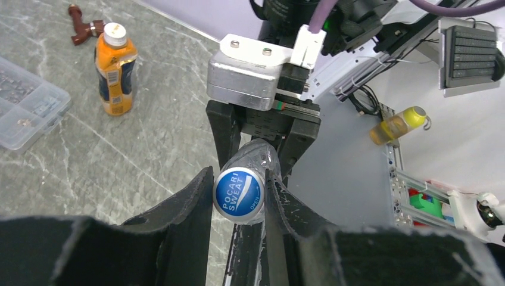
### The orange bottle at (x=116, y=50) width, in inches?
I'd put it at 2 in.

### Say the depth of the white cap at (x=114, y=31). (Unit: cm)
I'd say 38 cm.

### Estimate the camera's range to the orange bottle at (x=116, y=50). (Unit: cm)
The camera is 40 cm from the orange bottle at (x=116, y=50).

